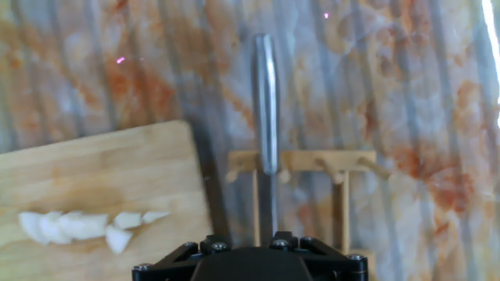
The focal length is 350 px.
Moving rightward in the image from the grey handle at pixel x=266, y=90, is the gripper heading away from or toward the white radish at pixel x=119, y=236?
away from
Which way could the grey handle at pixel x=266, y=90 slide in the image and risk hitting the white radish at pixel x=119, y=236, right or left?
left
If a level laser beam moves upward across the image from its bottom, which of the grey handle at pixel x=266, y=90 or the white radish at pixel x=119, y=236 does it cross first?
the white radish
